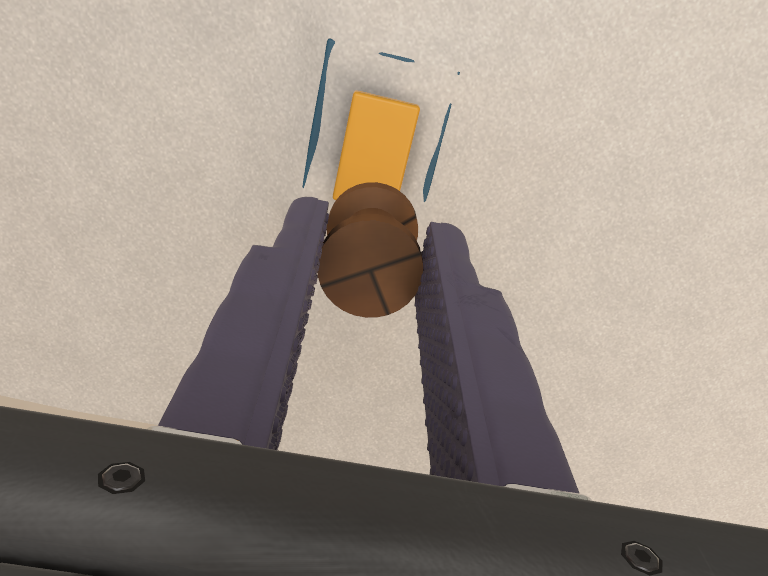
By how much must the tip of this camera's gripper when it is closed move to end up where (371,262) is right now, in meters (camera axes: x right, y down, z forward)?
(0.000, 0.006, -0.012)

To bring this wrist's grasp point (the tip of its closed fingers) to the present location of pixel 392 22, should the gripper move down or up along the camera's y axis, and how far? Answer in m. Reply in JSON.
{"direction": "up", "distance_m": 0.130}

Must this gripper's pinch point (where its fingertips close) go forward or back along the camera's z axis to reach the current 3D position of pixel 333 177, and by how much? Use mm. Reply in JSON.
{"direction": "forward", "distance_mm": 177}

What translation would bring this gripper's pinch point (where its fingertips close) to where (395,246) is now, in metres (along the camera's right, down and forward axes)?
(0.007, 0.001, -0.015)

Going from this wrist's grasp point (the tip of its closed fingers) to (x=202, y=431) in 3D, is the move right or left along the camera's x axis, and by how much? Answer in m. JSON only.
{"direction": "left", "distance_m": 0.023}

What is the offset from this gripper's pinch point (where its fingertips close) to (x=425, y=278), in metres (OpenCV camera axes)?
(0.015, 0.011, -0.022)

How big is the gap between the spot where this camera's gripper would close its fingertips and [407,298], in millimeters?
21

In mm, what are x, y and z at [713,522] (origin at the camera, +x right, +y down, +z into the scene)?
(42, 30, 83)

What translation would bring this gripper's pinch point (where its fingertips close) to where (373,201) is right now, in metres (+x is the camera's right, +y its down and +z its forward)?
(0.000, -0.016, 0.012)

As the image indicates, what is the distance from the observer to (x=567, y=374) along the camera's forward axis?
46.6cm

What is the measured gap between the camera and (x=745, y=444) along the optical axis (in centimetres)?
49.2

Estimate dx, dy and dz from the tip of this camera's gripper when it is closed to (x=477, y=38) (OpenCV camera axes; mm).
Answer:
(55, -125, 153)

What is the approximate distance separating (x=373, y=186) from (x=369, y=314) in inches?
1.84

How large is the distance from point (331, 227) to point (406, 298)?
1.69 inches

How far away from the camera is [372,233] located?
0.192 meters

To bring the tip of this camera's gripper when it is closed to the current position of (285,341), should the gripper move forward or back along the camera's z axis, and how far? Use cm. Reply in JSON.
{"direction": "back", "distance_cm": 8.5}

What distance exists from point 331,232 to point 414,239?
2.5 centimetres

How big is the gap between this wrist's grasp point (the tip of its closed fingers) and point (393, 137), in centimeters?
15.4

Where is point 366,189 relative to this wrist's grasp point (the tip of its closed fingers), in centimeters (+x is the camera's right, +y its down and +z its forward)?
(-0.2, -2.0, 1.3)

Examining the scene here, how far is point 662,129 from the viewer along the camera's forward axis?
39.3cm
